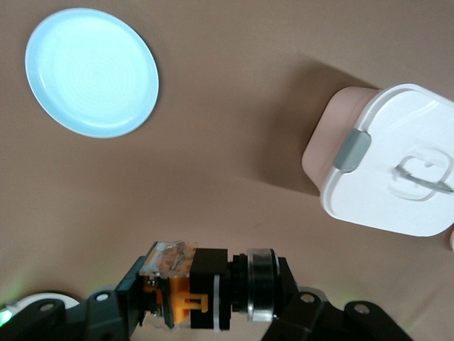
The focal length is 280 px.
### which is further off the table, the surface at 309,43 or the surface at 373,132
The surface at 373,132.

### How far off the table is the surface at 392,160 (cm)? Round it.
Roughly 15 centimetres.

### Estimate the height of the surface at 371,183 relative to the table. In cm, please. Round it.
Roughly 15 centimetres.

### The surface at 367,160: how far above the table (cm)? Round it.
Roughly 15 centimetres.

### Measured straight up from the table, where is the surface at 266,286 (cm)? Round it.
Roughly 41 centimetres.

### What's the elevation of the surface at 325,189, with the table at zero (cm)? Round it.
Roughly 14 centimetres.

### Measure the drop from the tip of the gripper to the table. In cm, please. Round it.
Roughly 37 centimetres.

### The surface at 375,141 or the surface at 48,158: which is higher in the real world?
The surface at 375,141.

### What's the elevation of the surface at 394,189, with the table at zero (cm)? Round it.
Roughly 15 centimetres.

